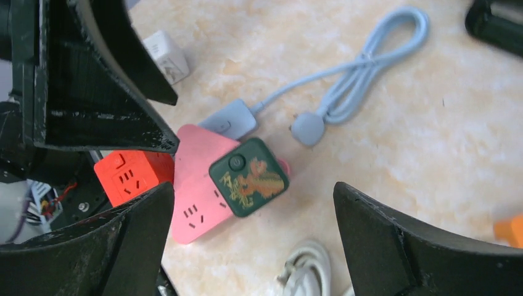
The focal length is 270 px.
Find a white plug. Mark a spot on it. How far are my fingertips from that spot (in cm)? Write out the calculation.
Where the fingertips would meet: at (254, 186), depth: about 14.9 cm
White plug: at (166, 52), depth: about 37.9 cm
Forward = object depth - fingertip depth = 37.9 - 14.9 = 23.0 cm
Right of the fingertips: about -13.2 cm
Down from the fingertips: about -15.9 cm
Distance = sqrt(forward^2 + right^2 + down^2) = sqrt(23.0^2 + (-13.2)^2 + (-15.9)^2) = 30.9 cm
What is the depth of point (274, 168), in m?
0.228
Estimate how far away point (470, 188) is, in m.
0.251
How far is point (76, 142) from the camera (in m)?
0.162
